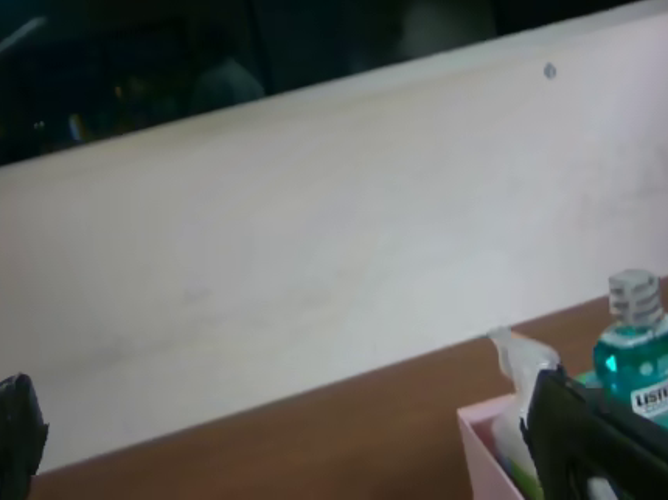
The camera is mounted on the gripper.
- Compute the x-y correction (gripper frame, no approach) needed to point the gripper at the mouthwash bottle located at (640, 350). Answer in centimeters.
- right: 25.7 cm, down: 17.2 cm
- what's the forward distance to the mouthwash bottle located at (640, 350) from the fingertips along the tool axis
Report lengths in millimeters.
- 216 mm
